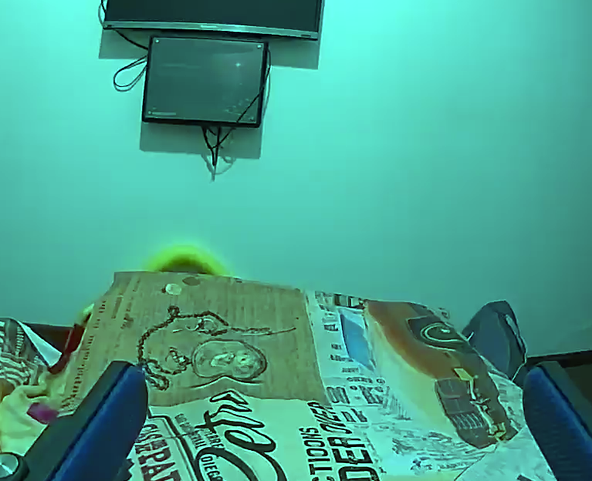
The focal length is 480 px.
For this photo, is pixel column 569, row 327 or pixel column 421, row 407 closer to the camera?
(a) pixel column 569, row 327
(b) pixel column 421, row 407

(b) pixel column 421, row 407

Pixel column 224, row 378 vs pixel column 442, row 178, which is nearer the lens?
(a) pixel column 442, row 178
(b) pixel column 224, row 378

(b) pixel column 224, row 378

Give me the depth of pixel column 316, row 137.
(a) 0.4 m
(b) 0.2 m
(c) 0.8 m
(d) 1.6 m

(d) 1.6 m

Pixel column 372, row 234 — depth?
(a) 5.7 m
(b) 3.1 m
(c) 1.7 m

(c) 1.7 m

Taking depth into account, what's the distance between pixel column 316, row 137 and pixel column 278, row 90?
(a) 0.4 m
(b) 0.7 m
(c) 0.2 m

(c) 0.2 m

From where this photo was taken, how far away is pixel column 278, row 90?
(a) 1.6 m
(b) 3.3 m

(a) 1.6 m

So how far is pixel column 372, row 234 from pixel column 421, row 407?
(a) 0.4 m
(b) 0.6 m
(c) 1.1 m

(c) 1.1 m

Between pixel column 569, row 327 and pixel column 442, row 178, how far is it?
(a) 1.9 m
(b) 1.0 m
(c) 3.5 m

(b) 1.0 m

